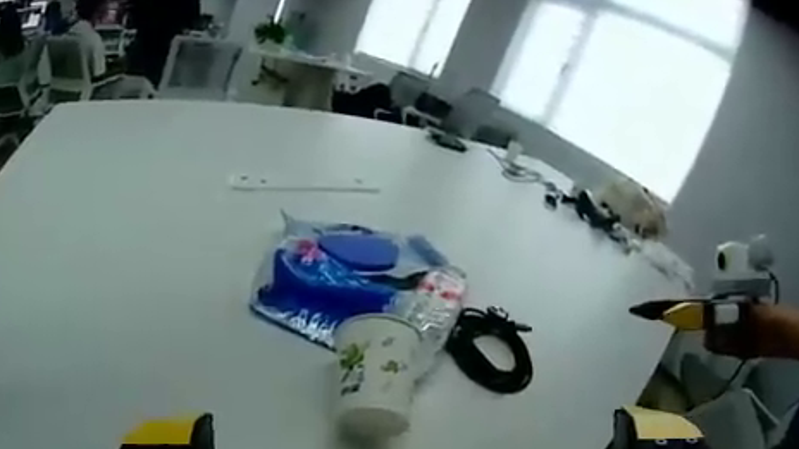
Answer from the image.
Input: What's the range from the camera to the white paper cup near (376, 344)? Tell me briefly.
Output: The white paper cup near (376, 344) appears at a camera distance of 26.8 centimetres.
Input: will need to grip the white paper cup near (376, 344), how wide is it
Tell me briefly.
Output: The white paper cup near (376, 344) measures 5.4 centimetres across.
